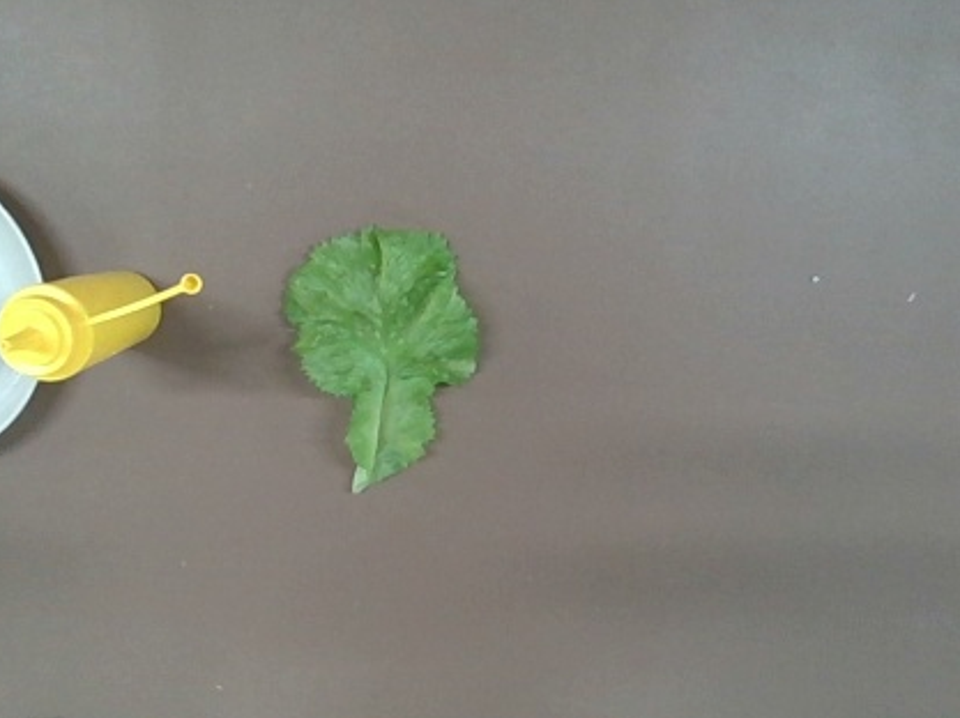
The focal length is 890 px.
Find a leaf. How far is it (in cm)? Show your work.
Location: (381, 316)
Opposite edges: (346, 235), (431, 439)
Size in the image = √((431 - 346)² + (439 - 235)²) = 221 px
True size ≈ 14.0 cm
Distance = focal length · true size / size in the image = 890 · 14.0 / 221 = 56.4 cm
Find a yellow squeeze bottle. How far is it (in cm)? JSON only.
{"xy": [58, 327], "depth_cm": 41.9}
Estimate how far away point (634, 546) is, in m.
0.607
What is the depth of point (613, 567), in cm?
61.1
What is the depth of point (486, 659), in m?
0.626
